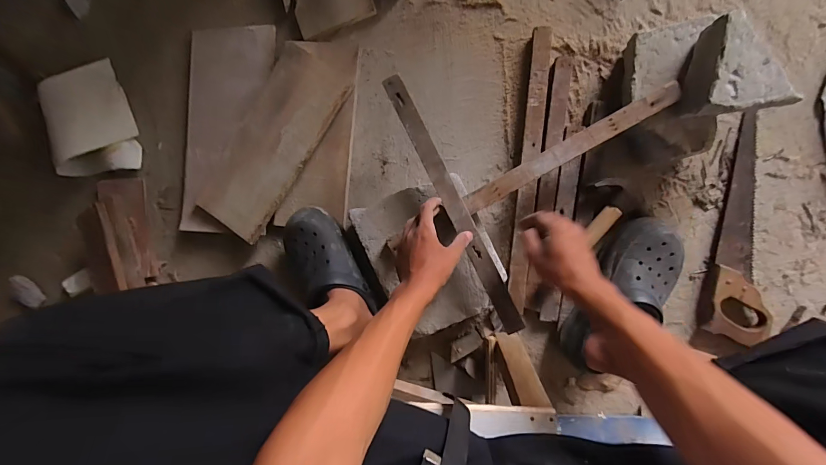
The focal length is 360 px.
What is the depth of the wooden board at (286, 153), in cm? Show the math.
Endpoints: (338, 43), (230, 231)
Physical size: about 40.5 cm
Size in the image = sqrt((338 - 230)^2 + (231 - 43)^2) = 217 px
Distance = focal length * physical size / size in the image = 360 * 40.5 / 217 = 67.2 cm
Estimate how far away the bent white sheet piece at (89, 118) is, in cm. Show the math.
Endpoints: (80, 66), (103, 172)
Physical size: about 22.0 cm
Size in the image = sqrt((103 - 80)^2 + (172 - 66)^2) = 108 px
Distance = focal length * physical size / size in the image = 360 * 22.0 / 108 = 73.3 cm
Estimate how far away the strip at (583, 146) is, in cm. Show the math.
Endpoints: (466, 207), (679, 87)
Physical size: about 37.7 cm
Size in the image = sqrt((679 - 466)^2 + (207 - 87)^2) = 244 px
Distance = focal length * physical size / size in the image = 360 * 37.7 / 244 = 55.6 cm
